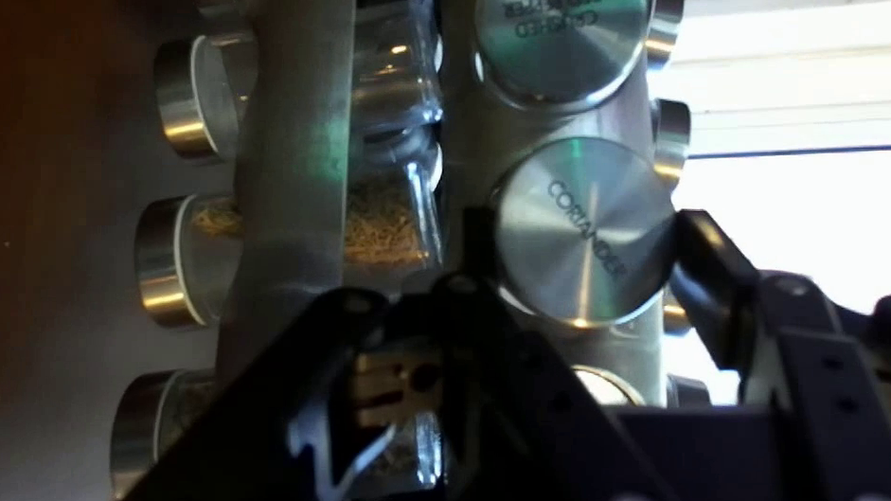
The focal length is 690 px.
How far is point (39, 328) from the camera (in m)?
0.243
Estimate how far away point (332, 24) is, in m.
0.179
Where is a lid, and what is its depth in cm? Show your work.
Pixel: (586, 206)
Opposite edges: (580, 327), (588, 139)
Size in pixels = √((588 - 580)² + (327 - 139)²) = 188 px
Physical size ≈ 4.2 cm
Depth = focal length × physical size / size in pixels = 690 × 4.2 / 188 = 15.4 cm
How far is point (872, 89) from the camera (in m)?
0.423
